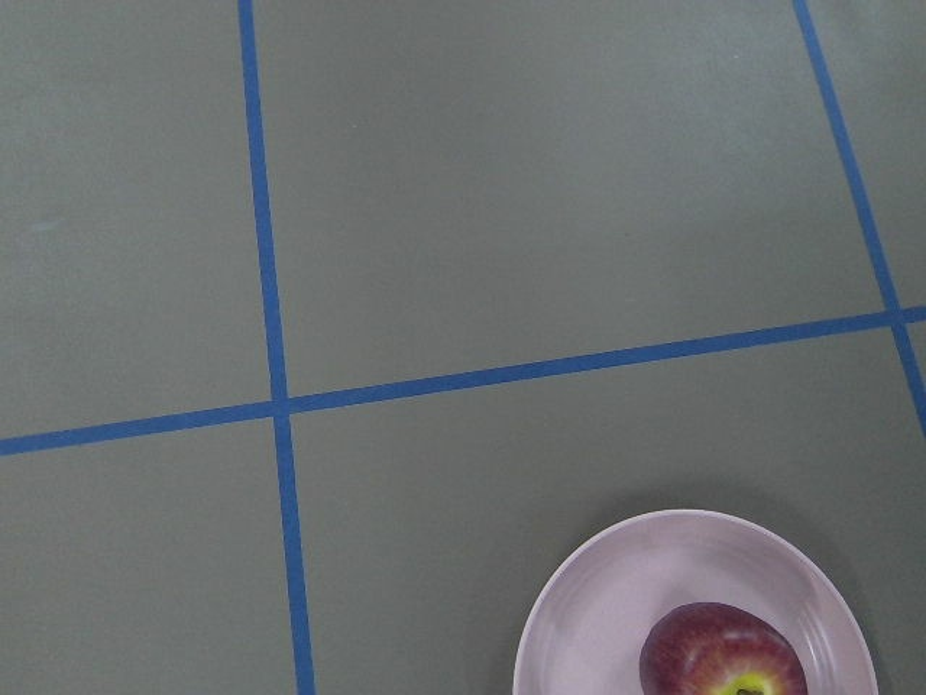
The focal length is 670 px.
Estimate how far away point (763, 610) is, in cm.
39.7
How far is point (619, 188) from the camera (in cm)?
46.1
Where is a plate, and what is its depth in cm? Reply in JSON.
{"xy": [654, 563], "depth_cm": 40.3}
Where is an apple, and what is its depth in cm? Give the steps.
Position in the image: (709, 647)
Edge pixels: (643, 648), (793, 648)
Apparent size = 793 - 643 = 150 px
Real size ≈ 7.4 cm
Depth = focal length · real size / apparent size = 670 · 7.4 / 150 = 33.1 cm
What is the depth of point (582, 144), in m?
0.468
